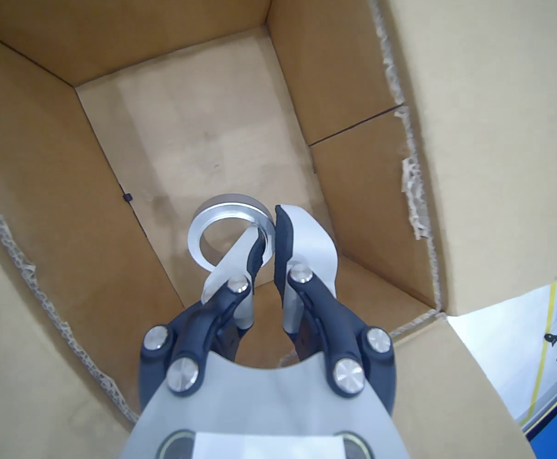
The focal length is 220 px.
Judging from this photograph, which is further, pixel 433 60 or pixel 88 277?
pixel 88 277

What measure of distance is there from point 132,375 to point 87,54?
266mm

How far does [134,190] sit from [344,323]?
0.840ft

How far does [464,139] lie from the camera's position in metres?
0.121

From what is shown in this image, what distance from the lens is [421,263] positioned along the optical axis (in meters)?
0.157

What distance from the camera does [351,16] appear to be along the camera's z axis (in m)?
0.122

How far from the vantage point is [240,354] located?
18.7 centimetres

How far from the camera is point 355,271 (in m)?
0.247

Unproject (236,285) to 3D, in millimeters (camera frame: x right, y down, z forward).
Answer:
(-17, 22, 85)

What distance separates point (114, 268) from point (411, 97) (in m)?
0.242

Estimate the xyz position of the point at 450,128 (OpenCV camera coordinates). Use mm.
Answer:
(98, -58, 119)

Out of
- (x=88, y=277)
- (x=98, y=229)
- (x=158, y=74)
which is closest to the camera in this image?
(x=88, y=277)

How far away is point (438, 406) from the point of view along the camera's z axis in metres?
0.132

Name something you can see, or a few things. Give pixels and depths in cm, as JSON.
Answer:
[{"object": "cardboard box", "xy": [346, 83], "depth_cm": 15.4}]

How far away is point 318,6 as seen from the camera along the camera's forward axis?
5.62 inches

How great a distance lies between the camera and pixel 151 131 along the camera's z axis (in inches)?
8.90

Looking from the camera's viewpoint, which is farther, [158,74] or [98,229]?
[158,74]

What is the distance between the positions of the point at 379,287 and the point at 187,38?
0.310 metres
